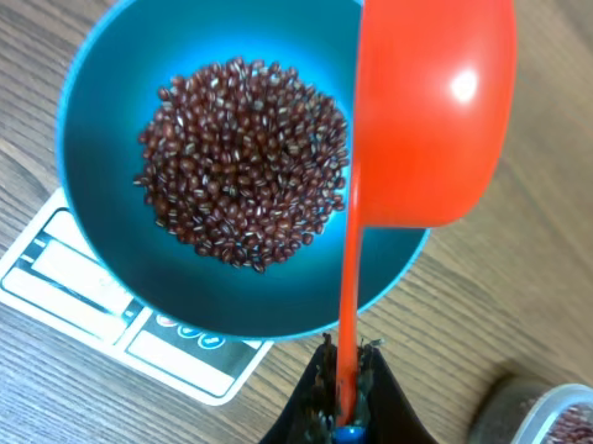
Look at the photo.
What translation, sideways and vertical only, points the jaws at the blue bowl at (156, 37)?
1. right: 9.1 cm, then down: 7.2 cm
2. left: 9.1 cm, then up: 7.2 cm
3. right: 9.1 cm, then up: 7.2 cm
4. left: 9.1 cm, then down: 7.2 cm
2.
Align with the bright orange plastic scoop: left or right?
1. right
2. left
1.
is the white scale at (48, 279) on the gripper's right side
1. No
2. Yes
1.
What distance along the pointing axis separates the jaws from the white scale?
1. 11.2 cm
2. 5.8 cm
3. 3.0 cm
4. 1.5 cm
1.
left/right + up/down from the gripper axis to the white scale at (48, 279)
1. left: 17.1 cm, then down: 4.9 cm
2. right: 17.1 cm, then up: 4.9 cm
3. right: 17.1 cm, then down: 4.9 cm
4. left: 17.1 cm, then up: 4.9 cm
1.
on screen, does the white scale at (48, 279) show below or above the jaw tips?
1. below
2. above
2.
